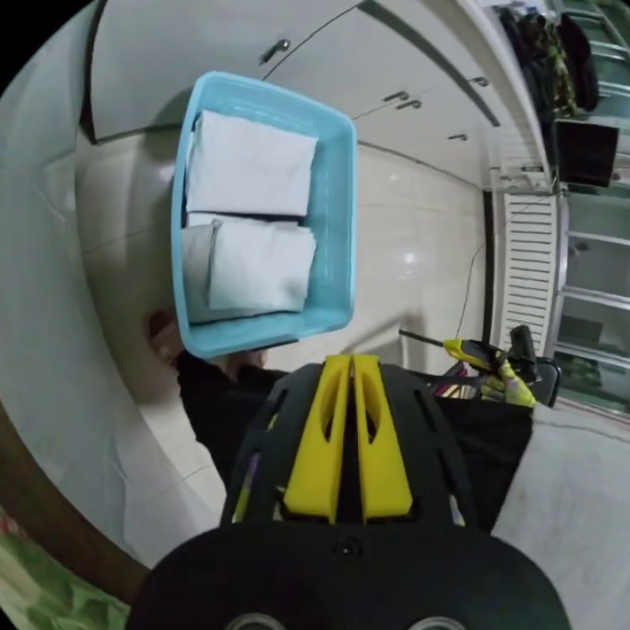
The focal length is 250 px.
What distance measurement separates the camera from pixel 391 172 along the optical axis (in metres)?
1.143

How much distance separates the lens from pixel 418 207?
1300 millimetres

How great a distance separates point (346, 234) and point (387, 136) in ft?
2.185

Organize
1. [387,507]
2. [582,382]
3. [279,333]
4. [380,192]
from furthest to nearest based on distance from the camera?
[582,382] → [380,192] → [279,333] → [387,507]

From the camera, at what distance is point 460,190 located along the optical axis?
5.191ft

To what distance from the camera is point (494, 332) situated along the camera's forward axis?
1.978 m

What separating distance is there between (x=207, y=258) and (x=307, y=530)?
59.0cm

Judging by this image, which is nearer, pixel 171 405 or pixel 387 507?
pixel 387 507

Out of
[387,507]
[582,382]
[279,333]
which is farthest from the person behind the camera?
[582,382]

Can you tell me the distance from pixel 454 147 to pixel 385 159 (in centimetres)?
33.8

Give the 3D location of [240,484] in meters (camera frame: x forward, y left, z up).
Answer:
(0.062, 0.024, -0.048)

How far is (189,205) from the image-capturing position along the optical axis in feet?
1.645

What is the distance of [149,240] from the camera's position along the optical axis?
2.092ft

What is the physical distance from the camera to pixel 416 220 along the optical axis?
4.250 feet

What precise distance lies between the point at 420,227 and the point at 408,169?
0.338 m

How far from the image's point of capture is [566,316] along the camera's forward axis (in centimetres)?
168.9

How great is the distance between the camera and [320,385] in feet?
0.321

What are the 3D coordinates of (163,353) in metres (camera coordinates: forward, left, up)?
(0.591, 0.396, -0.085)

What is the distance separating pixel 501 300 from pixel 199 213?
7.878 ft

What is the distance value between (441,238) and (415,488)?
67.35 inches

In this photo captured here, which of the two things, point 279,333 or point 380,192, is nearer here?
point 279,333

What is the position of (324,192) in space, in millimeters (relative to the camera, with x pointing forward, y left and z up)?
(642, -16, 328)
